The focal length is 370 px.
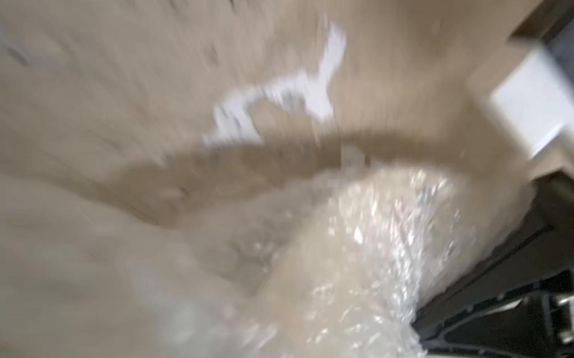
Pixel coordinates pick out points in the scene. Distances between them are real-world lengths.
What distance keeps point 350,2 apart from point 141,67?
0.262ft

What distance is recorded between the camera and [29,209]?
113mm

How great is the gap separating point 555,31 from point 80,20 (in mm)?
131

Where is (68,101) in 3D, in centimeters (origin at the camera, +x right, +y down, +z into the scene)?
(-5.4, -1.8, 11.8)

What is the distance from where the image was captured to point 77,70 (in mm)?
118

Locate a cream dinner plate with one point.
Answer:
(356, 310)

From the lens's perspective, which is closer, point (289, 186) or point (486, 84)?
point (486, 84)

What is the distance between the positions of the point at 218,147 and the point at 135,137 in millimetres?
23

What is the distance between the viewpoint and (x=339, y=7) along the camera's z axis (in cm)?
15.2

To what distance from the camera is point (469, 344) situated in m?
0.154

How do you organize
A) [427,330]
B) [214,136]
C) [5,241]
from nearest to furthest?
[5,241]
[214,136]
[427,330]

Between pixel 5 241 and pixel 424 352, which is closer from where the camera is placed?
pixel 5 241

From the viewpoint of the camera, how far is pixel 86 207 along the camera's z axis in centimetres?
11.8

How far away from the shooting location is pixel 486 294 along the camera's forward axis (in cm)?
14.2

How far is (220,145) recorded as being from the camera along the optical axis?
0.134m

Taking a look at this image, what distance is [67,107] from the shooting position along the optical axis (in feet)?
0.385

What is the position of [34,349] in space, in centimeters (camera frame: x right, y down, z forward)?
(-6.5, 4.3, 11.3)

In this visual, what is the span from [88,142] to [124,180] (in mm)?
12
